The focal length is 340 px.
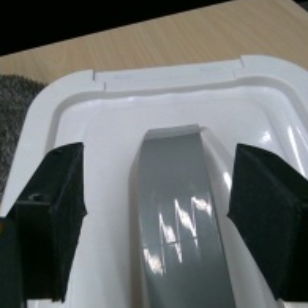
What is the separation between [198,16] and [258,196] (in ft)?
1.524

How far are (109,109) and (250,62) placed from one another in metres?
0.090

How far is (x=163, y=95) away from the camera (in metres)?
0.210

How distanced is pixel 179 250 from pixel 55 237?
0.050m

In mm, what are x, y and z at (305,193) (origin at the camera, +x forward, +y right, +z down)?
(74, 31, 8)

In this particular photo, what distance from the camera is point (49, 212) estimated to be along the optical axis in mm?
67

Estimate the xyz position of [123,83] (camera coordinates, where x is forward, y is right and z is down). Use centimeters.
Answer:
(21.1, -1.9, -4.4)

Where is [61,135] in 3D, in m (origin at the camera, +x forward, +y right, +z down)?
(0.192, -0.053, -0.011)

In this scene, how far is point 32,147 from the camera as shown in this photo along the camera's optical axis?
0.579 feet

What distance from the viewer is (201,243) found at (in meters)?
0.110

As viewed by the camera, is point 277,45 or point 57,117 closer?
point 57,117

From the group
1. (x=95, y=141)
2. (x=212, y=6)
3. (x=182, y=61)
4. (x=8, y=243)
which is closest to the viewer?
(x=8, y=243)

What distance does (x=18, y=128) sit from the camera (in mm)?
339

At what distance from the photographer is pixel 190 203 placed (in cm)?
11.6

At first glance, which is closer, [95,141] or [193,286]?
[193,286]

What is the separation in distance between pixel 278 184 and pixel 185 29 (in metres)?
0.442

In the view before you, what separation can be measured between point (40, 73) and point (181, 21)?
214 mm

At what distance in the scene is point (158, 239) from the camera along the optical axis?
0.112 metres

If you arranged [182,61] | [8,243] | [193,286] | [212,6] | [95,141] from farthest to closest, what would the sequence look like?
1. [212,6]
2. [182,61]
3. [95,141]
4. [193,286]
5. [8,243]

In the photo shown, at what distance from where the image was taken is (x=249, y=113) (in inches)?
7.86

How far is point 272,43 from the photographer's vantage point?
45.0 cm

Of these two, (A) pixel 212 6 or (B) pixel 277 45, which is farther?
(A) pixel 212 6
